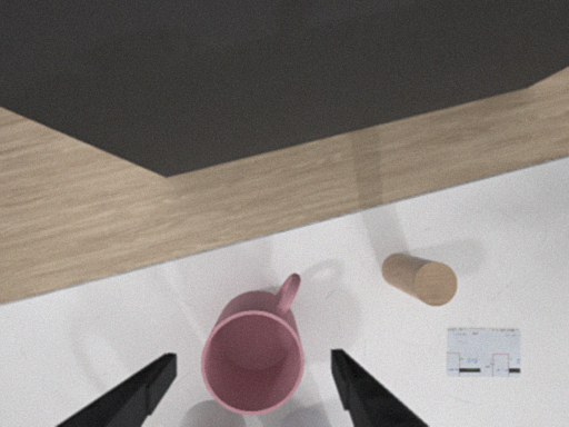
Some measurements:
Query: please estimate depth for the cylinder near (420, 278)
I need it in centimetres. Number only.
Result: 27.9
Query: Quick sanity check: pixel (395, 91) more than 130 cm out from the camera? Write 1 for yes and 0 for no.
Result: 0
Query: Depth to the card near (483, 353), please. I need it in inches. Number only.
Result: 14.3
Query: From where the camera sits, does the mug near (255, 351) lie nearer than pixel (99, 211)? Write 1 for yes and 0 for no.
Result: 1
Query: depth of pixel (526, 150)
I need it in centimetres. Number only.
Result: 132.6
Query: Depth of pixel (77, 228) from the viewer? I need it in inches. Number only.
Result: 48.5
